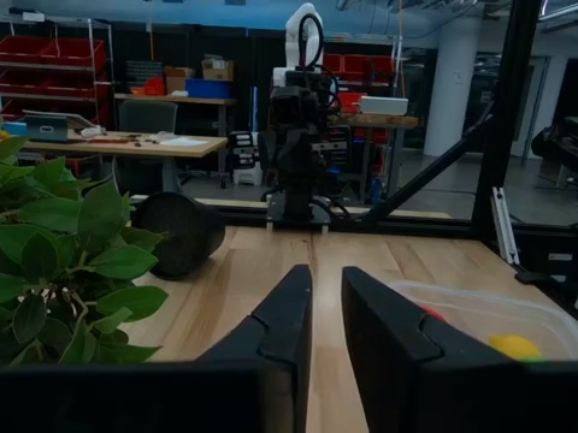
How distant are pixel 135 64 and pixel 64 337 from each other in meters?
5.16

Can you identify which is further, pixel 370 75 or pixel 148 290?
pixel 370 75

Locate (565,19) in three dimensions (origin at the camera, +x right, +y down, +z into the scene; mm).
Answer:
(3391, -2414, 4731)

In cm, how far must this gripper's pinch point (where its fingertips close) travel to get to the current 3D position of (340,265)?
53.0

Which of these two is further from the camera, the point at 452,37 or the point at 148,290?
the point at 452,37

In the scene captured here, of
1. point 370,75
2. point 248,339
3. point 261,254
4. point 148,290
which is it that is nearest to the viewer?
point 248,339

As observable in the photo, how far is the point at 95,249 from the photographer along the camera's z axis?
26.2 cm

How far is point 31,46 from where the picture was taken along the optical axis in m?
4.47

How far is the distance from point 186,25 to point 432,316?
524.0cm

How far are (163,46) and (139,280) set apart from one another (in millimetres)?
4823

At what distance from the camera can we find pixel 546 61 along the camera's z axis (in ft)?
15.84

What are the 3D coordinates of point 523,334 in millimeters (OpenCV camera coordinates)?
(230, 117, 376)

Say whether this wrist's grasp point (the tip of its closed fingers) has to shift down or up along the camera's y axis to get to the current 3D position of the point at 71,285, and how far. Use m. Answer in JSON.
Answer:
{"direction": "down", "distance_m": 0.026}

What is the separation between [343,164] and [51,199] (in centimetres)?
42.8

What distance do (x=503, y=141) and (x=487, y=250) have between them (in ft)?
0.68

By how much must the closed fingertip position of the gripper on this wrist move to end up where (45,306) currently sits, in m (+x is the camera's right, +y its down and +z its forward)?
(-0.160, 0.035, 0.128)

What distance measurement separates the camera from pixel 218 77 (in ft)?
14.85

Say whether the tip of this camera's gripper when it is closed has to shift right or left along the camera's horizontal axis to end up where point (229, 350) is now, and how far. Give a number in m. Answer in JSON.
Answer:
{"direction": "left", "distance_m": 0.020}

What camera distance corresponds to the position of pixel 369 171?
353.0cm

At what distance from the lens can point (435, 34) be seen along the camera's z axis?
15.679ft

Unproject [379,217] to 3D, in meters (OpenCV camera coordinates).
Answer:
(0.187, 0.002, 0.798)

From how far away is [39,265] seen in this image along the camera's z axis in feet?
0.77

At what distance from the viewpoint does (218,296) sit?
1.673 feet

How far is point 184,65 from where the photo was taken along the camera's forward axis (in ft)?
15.43

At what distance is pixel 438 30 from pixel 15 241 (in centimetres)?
547.8

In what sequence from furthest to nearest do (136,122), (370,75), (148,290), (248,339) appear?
(370,75) > (136,122) > (148,290) > (248,339)

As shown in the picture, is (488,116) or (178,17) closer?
(488,116)
